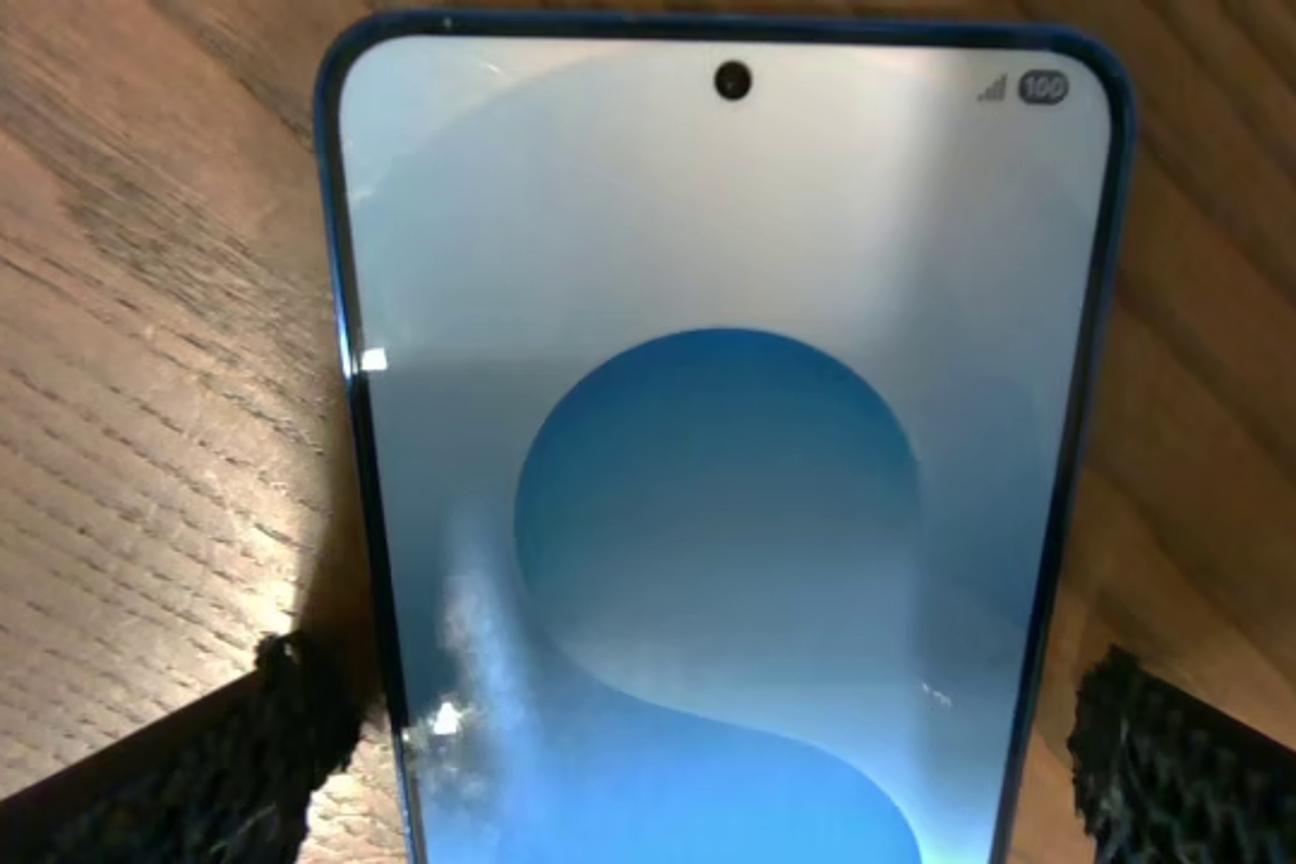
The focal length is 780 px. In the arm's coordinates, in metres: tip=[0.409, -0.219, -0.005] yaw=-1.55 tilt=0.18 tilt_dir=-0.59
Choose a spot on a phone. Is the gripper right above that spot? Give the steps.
Phone: at (723, 433)
Where the gripper would land: (696, 708)
Offset right in the picture ≈ 0.003 m
Offset up in the picture ≈ 0.037 m
Picture right, in the arm's axes = (cos(yaw), sin(yaw)) = (cos(-1.55), sin(-1.55)) = (0.021, -1.000)
Picture up, in the arm's axes = (-sin(yaw), cos(yaw)) = (1.000, 0.021)
Move = offset right × picture right + offset up × picture up = 0.003 × (0.021, -1.000) + 0.037 × (1.000, 0.021) = (0.037, -0.002) m
Goal = tip + move = (0.409, -0.219) + (0.037, -0.002) = (0.446, -0.221) m
Length of the move = √(0.037² + (-0.002)²) = 0.037 m
Lined up (within 0.02 m)? 0.037 ≥ 0.02, so no
